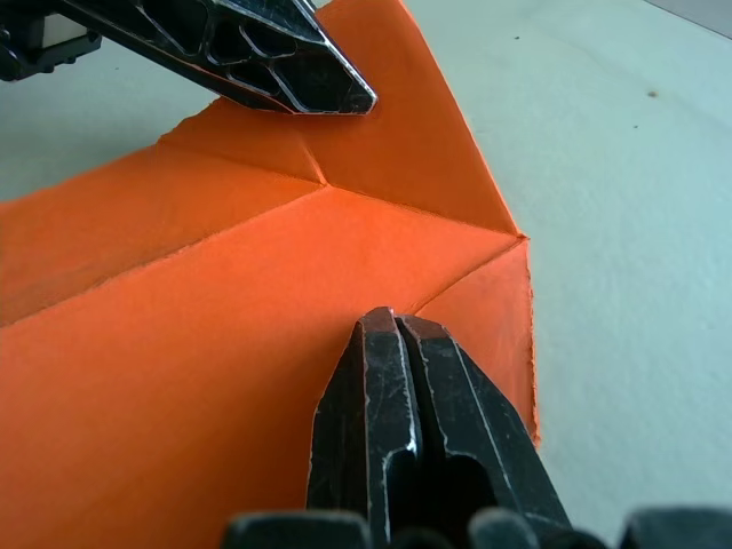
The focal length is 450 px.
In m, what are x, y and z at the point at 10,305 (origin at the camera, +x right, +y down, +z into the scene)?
(-0.081, 0.008, 0.101)

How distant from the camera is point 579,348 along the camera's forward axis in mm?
103

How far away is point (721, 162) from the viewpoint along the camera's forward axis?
0.136 meters

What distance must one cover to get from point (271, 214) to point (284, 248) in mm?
12

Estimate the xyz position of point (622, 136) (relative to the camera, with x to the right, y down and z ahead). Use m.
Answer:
(0.083, -0.044, 0.143)

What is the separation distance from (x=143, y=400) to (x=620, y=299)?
0.113 meters

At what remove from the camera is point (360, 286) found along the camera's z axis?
0.363 feet

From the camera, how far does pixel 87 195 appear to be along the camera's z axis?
0.120m

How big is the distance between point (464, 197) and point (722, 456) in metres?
0.080

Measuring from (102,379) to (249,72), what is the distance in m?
0.075

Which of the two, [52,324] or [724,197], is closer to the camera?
[52,324]

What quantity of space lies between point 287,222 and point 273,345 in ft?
0.116

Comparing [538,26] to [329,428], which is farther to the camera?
[538,26]

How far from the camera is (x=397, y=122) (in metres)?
0.119

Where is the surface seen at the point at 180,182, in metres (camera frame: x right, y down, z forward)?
(-0.052, -0.025, 0.125)

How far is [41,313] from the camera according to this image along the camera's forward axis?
10.0 centimetres

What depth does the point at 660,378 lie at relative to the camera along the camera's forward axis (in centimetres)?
9.9

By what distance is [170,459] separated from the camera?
8.6 cm

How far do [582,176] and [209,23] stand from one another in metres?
0.109

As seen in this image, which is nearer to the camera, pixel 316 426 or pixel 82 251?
pixel 316 426

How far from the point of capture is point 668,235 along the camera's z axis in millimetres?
122

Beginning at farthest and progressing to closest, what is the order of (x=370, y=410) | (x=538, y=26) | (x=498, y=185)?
1. (x=538, y=26)
2. (x=498, y=185)
3. (x=370, y=410)

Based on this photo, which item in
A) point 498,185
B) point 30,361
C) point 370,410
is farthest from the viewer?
point 498,185
